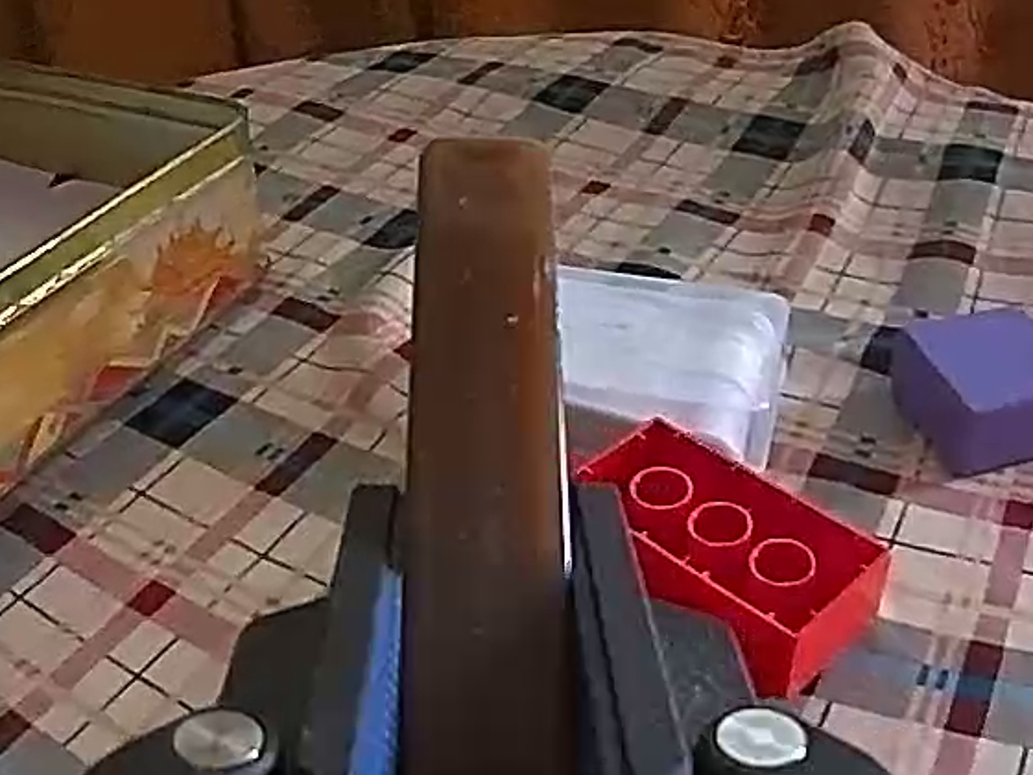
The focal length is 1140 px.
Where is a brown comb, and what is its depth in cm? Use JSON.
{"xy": [480, 526], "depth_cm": 10.9}
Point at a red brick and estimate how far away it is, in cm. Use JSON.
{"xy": [735, 554], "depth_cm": 20.9}
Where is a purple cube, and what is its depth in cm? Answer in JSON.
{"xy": [989, 386], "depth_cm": 24.6}
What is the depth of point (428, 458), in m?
0.113
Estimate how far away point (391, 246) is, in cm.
36.5
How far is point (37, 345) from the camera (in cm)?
26.1
